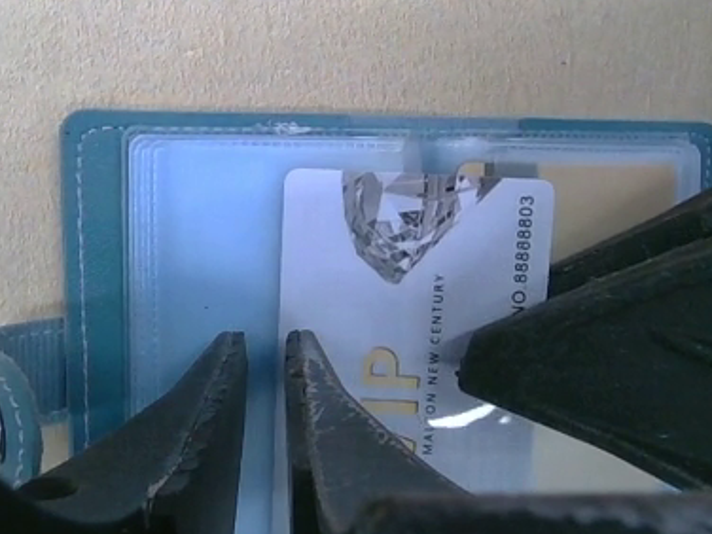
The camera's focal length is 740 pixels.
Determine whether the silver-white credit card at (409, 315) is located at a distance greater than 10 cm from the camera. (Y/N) Y.
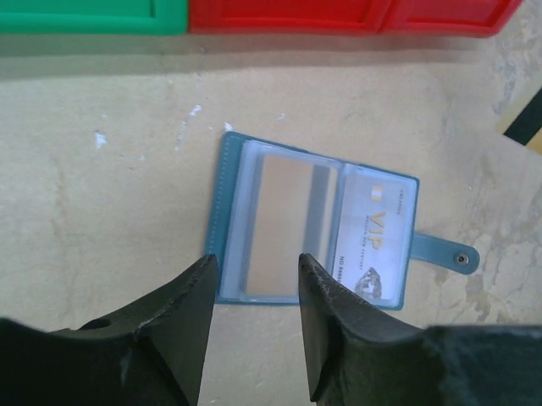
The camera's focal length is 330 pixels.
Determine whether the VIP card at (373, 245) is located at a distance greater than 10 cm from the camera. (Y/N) Y.
